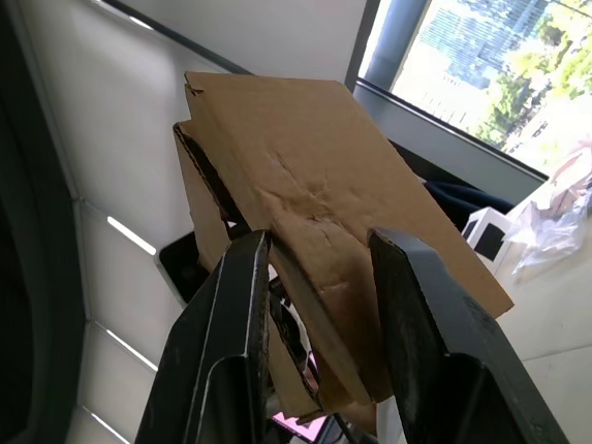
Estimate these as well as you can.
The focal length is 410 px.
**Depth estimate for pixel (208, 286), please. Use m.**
0.075

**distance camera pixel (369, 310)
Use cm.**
9.6

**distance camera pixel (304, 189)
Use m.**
0.115

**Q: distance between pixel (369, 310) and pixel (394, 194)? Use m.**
0.049

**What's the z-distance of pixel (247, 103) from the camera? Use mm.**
129

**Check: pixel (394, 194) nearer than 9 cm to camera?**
nope

